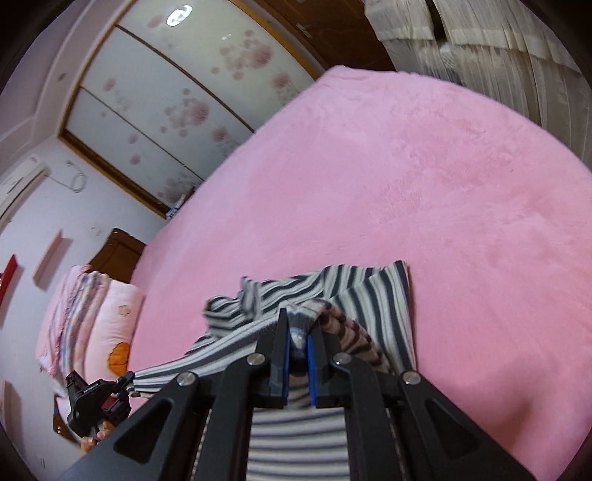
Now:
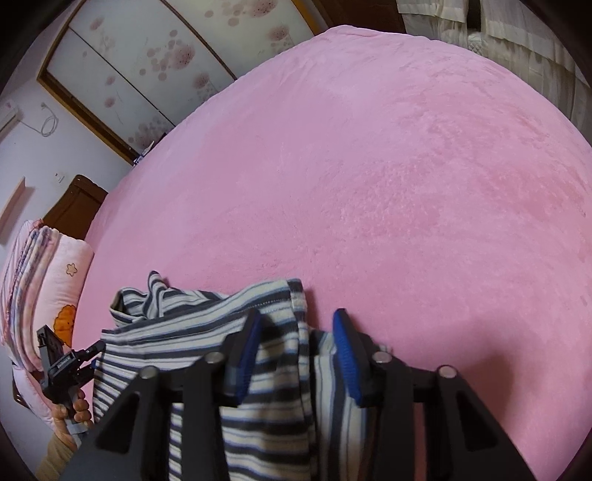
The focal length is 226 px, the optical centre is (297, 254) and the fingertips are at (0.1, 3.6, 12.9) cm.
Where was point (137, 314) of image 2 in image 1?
[232, 311]
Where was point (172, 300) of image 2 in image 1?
[269, 285]
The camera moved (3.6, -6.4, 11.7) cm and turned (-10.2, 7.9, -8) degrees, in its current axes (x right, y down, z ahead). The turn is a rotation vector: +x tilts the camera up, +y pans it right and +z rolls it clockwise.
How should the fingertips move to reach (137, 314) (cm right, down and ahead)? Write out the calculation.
Match in image 1: (232, 311)
Lens distortion: too large to triangulate
Depth by eye ~ 22.3 cm
Right of the camera ~ -20.0 cm
Down from the camera ~ 7.5 cm
Offset = (right, down, depth) - fingertips = (-20.0, 7.5, 22.3) - (0.1, 3.6, 12.9) = (-20.1, 3.9, 9.4) cm
Would closing now pinch that exact spot? no
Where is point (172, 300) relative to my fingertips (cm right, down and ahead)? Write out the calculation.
Match in image 1: (269, 285)
Lens distortion: too large to triangulate
Depth by eye ~ 18.5 cm
Right of the camera ~ -11.7 cm
Down from the camera ~ 4.4 cm
Offset = (right, down, depth) - fingertips = (-11.7, 4.4, 18.5) - (0.1, 3.6, 12.9) = (-11.8, 0.8, 5.6) cm
Would closing now pinch that exact spot? no
